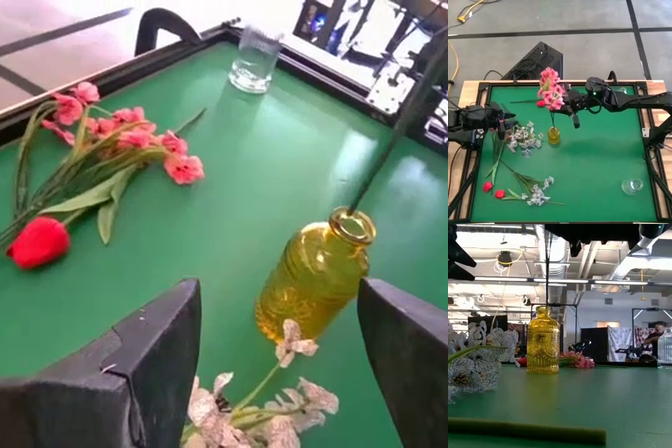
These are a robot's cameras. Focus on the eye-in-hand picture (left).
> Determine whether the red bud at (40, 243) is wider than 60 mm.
No.
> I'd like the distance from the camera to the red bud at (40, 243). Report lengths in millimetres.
~316 mm.
